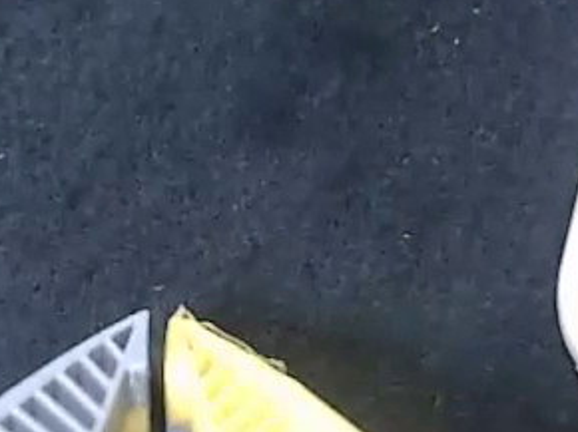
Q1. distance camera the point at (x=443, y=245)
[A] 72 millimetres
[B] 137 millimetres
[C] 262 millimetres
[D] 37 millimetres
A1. B

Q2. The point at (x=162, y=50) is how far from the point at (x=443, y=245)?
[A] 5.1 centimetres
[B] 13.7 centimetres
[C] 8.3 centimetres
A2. A

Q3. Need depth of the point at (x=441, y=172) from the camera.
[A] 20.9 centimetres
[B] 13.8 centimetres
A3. B

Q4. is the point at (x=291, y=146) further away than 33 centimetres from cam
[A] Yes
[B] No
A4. B

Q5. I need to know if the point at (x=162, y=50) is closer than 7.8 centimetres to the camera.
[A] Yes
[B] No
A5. B

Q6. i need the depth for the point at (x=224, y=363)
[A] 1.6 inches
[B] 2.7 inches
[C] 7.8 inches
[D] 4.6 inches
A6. D

